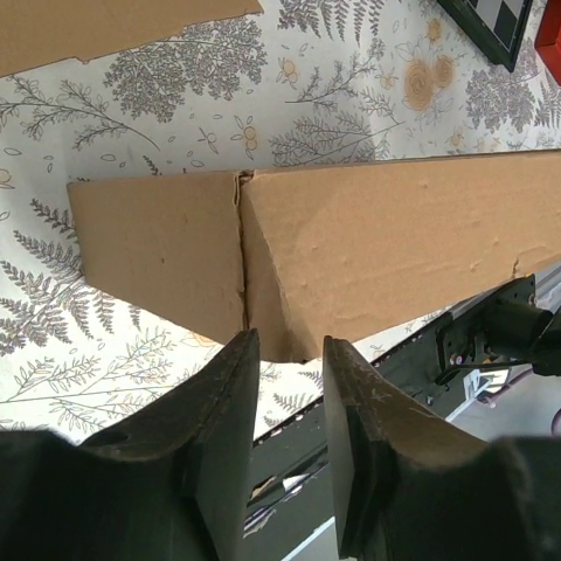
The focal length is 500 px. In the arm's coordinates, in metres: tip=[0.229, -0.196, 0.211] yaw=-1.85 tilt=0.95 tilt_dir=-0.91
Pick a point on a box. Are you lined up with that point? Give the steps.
Box: pixel (307, 254)
Going straight down, the gripper lands at: (209, 321)
Error right in the picture ≈ 0.011 m
Error up in the picture ≈ 0.027 m
Picture right, in the arm's axes = (cos(yaw), sin(yaw)) = (cos(-1.85), sin(-1.85)) = (-0.276, -0.961)
Picture up, in the arm's axes = (-sin(yaw), cos(yaw)) = (0.961, -0.276)
Move = error right × picture right + error up × picture up = 0.011 × (-0.276, -0.961) + 0.027 × (0.961, -0.276) = (0.023, -0.018) m
New position = tip + move = (0.229, -0.196) + (0.023, -0.018) = (0.252, -0.214) m
Length of the move = √(0.023² + (-0.018)²) = 0.029 m
Lined up (within 0.02 m)? 0.029 ≥ 0.02, so no
